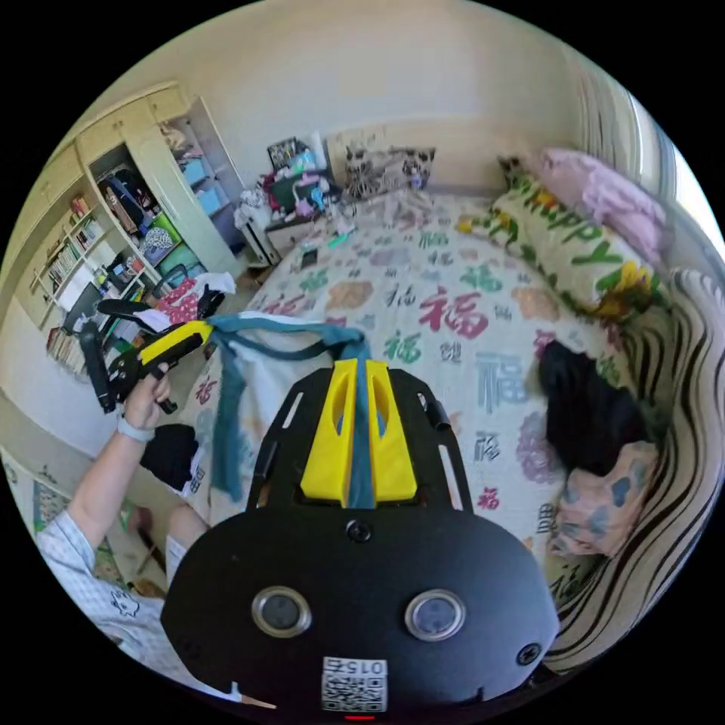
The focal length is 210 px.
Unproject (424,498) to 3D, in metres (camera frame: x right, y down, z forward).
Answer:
(0.018, 0.040, 0.057)

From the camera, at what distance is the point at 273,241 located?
5.238 ft

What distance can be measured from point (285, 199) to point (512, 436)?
6.945 feet

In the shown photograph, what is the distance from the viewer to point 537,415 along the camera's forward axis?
403 mm

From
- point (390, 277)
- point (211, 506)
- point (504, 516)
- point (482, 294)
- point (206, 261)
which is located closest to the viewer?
point (504, 516)

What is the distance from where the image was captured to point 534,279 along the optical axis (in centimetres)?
62.7

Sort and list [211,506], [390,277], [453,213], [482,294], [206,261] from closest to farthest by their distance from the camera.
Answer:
[211,506] → [482,294] → [390,277] → [453,213] → [206,261]

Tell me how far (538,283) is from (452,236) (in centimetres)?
46.2

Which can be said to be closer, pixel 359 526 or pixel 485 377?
pixel 359 526

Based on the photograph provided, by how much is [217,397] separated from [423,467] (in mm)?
825

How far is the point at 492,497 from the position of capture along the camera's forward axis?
34.7 centimetres

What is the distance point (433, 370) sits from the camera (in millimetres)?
527

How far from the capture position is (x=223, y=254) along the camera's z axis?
1943 mm

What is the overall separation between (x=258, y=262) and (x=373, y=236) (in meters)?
1.521

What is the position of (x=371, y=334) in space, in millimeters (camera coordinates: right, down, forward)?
(19, -99, 632)

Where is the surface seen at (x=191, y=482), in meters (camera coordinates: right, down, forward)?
(-0.568, 0.376, 0.498)

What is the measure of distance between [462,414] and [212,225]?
110.39 inches

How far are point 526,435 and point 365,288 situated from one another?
69.5 centimetres

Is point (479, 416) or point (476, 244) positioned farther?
point (476, 244)

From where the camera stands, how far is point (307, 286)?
2.882 feet

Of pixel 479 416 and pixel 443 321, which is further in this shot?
pixel 443 321

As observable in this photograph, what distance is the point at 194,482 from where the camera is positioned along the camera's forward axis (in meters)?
0.499

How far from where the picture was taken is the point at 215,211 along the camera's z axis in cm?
174.8
